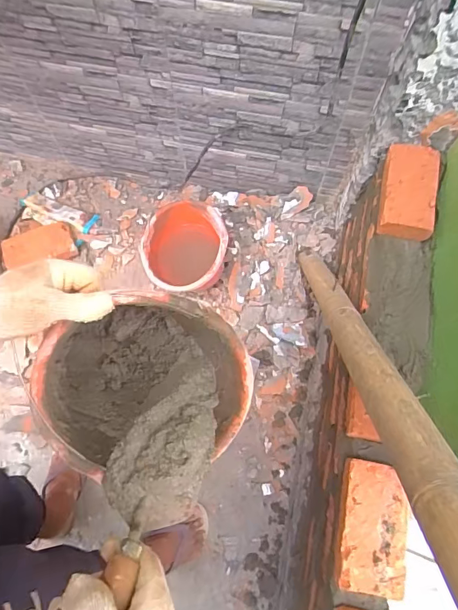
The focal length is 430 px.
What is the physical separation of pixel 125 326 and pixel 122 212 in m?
0.800

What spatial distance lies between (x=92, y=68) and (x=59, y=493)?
1010 millimetres

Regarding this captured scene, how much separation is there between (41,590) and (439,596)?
2103mm

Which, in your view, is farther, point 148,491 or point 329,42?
point 329,42

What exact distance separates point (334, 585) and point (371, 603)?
6.6cm

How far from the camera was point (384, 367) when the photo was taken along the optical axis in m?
0.523

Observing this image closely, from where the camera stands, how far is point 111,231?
1.314 metres

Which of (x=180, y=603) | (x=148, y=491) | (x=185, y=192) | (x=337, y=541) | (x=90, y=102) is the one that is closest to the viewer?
(x=148, y=491)

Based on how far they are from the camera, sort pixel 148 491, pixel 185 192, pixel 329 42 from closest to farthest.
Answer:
pixel 148 491, pixel 329 42, pixel 185 192

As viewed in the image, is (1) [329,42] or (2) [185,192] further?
(2) [185,192]

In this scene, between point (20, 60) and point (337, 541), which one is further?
point (20, 60)

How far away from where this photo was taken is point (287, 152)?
44.18 inches

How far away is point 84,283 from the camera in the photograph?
1.420 feet

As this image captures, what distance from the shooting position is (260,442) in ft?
3.630

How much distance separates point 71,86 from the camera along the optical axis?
3.516 feet

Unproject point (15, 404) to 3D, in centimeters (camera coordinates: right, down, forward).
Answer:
(-58.0, 26.9, 116.0)

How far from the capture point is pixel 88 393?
561 millimetres

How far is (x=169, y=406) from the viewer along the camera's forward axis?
0.420 m

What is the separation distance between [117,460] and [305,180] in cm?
99.2

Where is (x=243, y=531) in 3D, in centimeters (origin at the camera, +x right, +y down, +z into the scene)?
(3.5, 55.8, 105.2)

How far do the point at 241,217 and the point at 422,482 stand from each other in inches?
41.04

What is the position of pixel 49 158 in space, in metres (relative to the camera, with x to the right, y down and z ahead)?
(-0.584, -0.478, 1.394)

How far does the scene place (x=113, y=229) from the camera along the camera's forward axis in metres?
1.316
